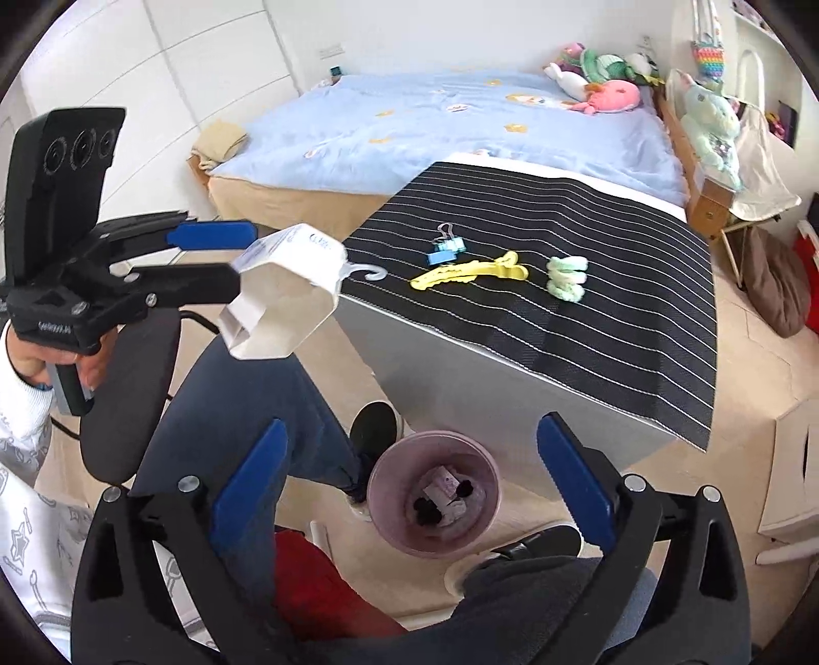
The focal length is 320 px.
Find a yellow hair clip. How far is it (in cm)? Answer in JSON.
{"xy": [504, 266], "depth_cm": 26.9}
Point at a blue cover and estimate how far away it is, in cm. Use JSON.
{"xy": [365, 135], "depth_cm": 79.4}
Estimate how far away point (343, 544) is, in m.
0.580
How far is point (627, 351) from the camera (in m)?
0.210
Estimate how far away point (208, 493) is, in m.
0.062
